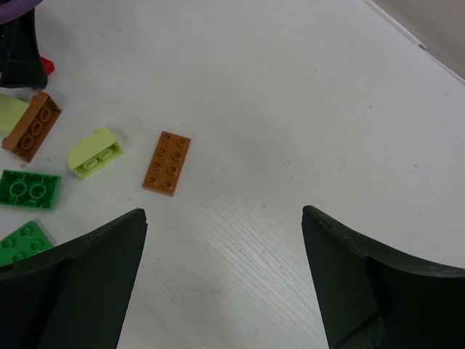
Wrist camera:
Q1. Told to pick the object farther right in the photo, which should the robot choose: the small pale green plastic brick seen at (97, 149) or the orange-brown studded brick seen at (167, 163)?
a. the orange-brown studded brick
b. the small pale green plastic brick
A1. a

Q2. Which is horizontally closer to the right edge of the image, the orange-brown studded brick seen at (167, 163) or the small pale green plastic brick seen at (97, 149)?
a. the orange-brown studded brick
b. the small pale green plastic brick
A2. a

